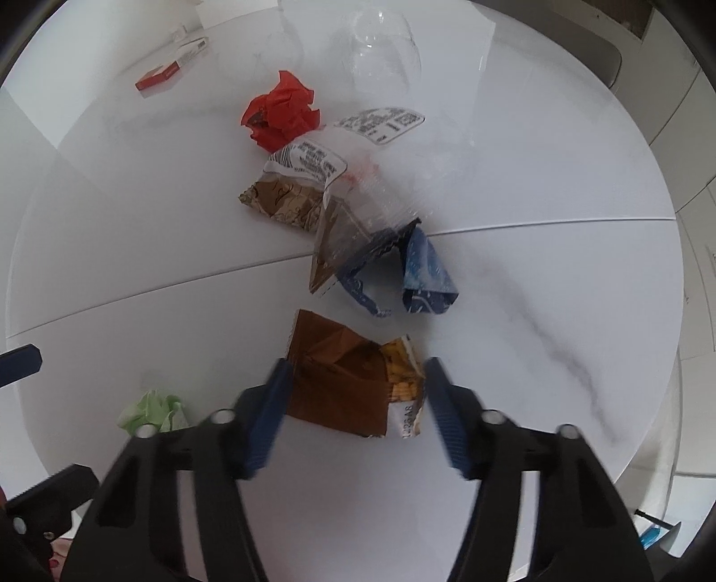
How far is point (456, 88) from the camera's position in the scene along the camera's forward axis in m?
0.19

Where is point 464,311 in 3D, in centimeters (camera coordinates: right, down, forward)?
(5.4, 0.8, 13.2)

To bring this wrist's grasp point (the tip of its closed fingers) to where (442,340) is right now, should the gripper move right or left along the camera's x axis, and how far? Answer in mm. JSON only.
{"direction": "right", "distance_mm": 40}

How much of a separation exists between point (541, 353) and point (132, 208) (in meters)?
0.31

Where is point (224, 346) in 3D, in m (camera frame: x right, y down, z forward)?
(-0.070, 0.027, 0.132)

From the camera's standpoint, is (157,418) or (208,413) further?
(208,413)

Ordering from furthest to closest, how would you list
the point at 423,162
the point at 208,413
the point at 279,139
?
1. the point at 279,139
2. the point at 208,413
3. the point at 423,162

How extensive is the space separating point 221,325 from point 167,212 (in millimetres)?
105

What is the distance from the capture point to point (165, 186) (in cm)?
16.9

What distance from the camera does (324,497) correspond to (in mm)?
108

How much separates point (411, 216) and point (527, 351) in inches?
3.69

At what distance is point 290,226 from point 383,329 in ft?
0.25

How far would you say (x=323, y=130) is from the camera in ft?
0.38

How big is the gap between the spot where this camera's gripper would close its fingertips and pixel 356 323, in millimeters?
23

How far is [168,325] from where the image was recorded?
0.448ft

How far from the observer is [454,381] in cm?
12.2

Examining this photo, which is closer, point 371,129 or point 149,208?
point 371,129

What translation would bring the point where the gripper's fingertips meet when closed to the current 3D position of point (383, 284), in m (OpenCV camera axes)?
(0.012, -0.042, 0.008)

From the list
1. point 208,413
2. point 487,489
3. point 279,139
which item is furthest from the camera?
point 279,139

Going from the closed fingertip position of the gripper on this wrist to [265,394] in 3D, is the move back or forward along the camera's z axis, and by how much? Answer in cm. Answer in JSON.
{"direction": "back", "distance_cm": 4.2}

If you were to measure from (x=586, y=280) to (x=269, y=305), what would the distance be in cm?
19.4

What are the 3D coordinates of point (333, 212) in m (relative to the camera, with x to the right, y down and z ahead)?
(-0.010, -0.033, 0.106)

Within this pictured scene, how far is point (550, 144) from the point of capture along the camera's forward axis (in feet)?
0.55

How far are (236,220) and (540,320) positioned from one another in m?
0.19

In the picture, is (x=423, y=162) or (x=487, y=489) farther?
(x=423, y=162)

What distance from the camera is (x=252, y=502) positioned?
107 millimetres

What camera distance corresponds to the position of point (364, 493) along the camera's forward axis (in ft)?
0.35
